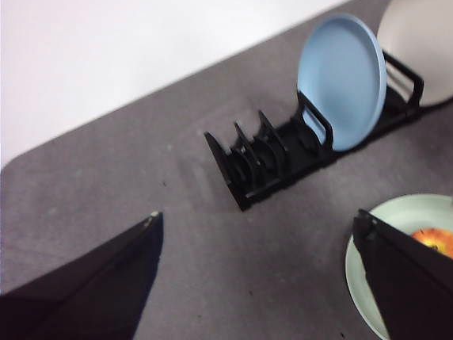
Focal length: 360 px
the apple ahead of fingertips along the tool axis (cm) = 22
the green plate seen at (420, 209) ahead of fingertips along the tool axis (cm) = 31
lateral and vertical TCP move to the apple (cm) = right: 20; down: 16
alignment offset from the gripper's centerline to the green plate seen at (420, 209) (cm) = right: 22; down: 17
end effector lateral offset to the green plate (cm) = right: 22
